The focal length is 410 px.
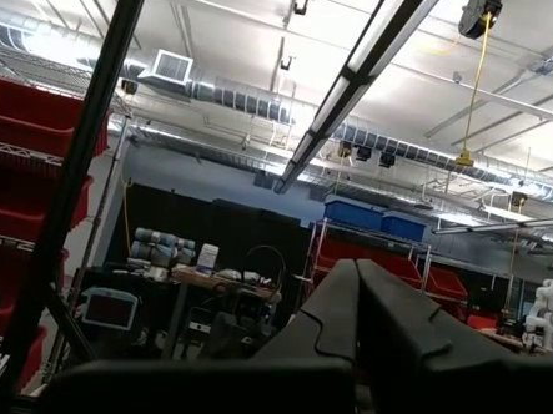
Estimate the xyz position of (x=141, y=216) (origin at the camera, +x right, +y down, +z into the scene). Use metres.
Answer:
(-1.293, 0.091, 4.039)

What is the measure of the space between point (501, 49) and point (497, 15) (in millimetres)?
419

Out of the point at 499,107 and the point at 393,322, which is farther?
the point at 499,107

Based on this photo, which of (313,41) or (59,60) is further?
(59,60)

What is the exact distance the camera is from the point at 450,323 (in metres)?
0.07

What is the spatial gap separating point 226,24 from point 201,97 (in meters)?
0.75

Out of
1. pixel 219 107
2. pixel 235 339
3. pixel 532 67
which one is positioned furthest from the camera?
pixel 219 107

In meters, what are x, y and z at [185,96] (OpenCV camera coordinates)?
(-0.837, -1.028, 3.836)

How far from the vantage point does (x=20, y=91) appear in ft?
5.39

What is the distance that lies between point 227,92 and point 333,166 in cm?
166.9

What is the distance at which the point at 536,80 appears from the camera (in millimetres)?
2910

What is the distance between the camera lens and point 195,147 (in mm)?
5002

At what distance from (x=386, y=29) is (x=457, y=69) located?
4.634 ft

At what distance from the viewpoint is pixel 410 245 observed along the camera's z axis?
11.489 feet

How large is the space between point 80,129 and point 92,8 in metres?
3.14

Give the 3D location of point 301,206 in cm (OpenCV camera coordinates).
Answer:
(32.7, -0.8, 510.6)

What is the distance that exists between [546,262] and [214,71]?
4.52 m

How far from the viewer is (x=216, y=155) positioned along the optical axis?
16.385 ft

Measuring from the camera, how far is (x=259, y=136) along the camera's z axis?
4.78 metres

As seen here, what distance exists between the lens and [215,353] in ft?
2.08

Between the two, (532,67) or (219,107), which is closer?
(532,67)

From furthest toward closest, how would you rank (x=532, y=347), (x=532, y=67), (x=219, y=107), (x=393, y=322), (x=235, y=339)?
(x=219, y=107), (x=532, y=347), (x=532, y=67), (x=235, y=339), (x=393, y=322)

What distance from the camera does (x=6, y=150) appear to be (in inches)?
60.48
